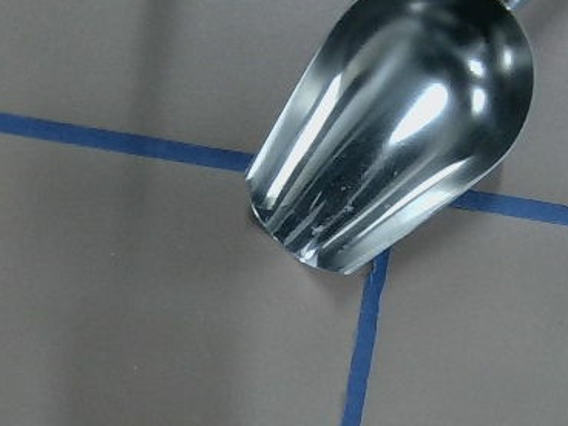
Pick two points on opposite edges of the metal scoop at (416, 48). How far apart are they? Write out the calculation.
Real size ~ 9.3 cm
Opposite edges: (353, 6), (524, 120)
Size in pixels = sqrt((524 - 353)**2 + (120 - 6)**2) = 206 px
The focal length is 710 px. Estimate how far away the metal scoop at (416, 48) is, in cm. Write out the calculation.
Distance = focal length * real size / size in pixels = 710 * 9.3 / 206 = 32.1 cm
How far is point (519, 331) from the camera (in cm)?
36.2
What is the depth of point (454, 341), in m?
0.363
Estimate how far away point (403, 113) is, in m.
0.340
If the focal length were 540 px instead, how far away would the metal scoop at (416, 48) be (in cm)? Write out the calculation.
Distance = focal length * real size / size in pixels = 540 * 9.3 / 206 = 24.4 cm
